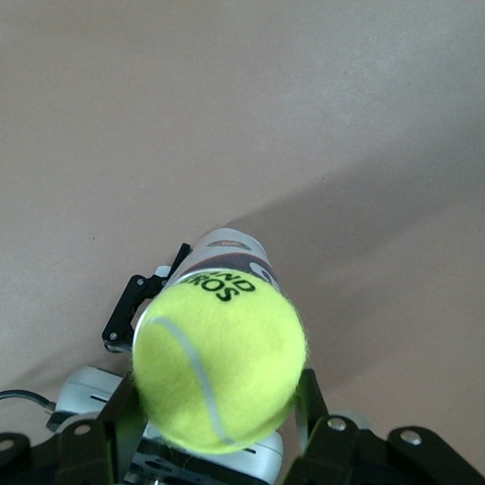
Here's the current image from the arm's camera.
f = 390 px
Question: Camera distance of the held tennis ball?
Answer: 13.0 cm

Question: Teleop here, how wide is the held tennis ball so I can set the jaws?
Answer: 6.1 cm

